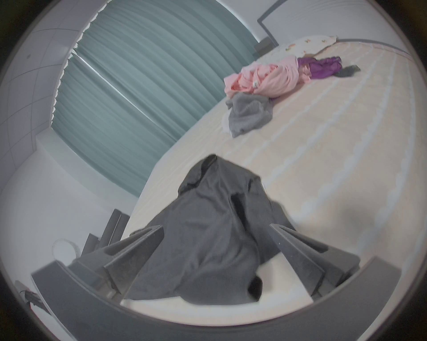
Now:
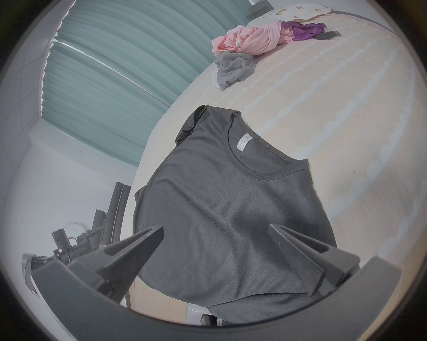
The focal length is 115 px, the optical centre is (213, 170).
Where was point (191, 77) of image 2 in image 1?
[198, 113]
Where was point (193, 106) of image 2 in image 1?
[200, 150]
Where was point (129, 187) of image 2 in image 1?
[127, 216]
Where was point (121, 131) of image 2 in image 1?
[126, 158]
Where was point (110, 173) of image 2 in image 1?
[109, 198]
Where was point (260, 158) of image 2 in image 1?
hidden
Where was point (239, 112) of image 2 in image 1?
[259, 178]
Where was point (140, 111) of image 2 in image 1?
[147, 142]
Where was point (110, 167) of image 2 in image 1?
[110, 192]
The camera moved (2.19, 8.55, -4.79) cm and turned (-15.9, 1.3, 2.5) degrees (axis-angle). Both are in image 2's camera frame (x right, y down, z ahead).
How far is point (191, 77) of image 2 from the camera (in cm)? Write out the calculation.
Same point in image 1: (198, 113)
Lens distortion: too large to triangulate
Depth by eye ≈ 116.8 cm
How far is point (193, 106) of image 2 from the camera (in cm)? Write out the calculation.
Same point in image 1: (200, 150)
Lens distortion: too large to triangulate
Depth by eye ≈ 49.7 cm
